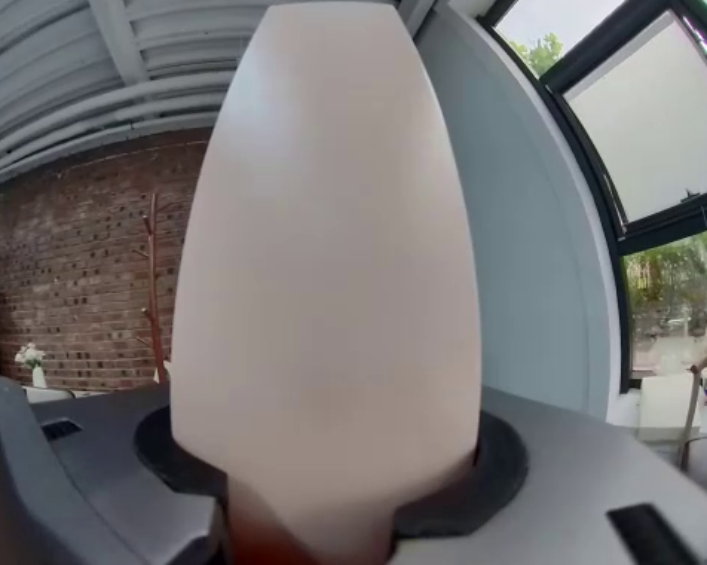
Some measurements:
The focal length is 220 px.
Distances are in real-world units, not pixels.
The segment joining the point at (379, 222) and the point at (205, 281) has a length of 5.6 cm.
The segment joining the point at (343, 336) and the point at (177, 101) has a length of 184.2 cm.
The segment joining the point at (360, 185) and the point at (343, 348) has a length of 5.0 cm.
Weighing the point at (205, 281) against the point at (177, 101) for camera distance, the nearer is the point at (205, 281).
The image puts the point at (379, 222) at a depth of 6.7 cm.
